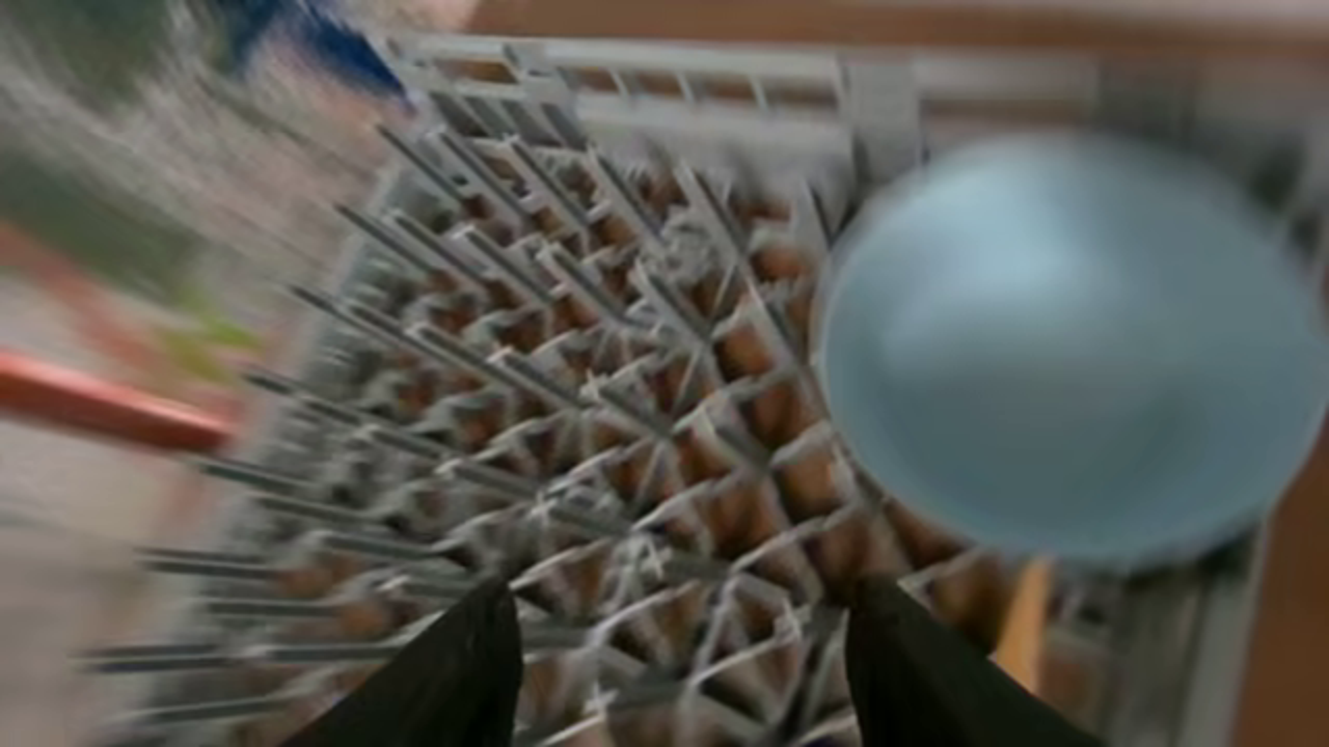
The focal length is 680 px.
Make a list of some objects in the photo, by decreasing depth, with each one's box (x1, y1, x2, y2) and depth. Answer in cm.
- red tube: [0, 349, 233, 452], 39.1 cm
- gray dish rack: [83, 33, 1325, 747], 37.4 cm

